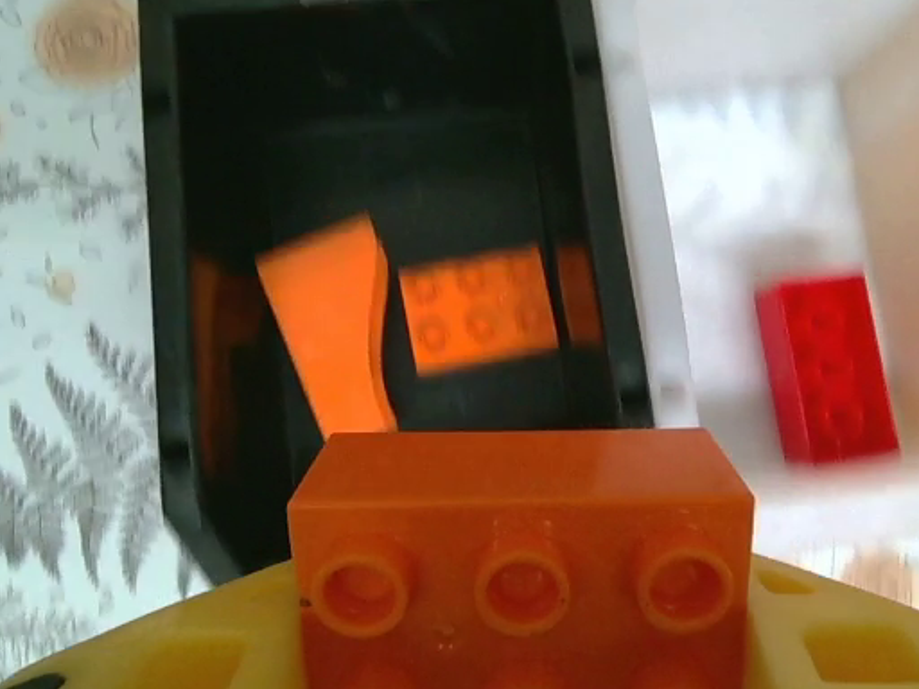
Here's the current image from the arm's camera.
The span of the red block at (815, 323) from edge to edge is 1.4 in.
Seen from the camera, the white translucent bin lies at a depth of 10.6 in.
A ruler laid along the red block at (815, 323) would read about 2.3 in.
Comparing the red block at (815, 323) and the orange brick at (521, 594), the smaller distance from the camera belongs to the orange brick.
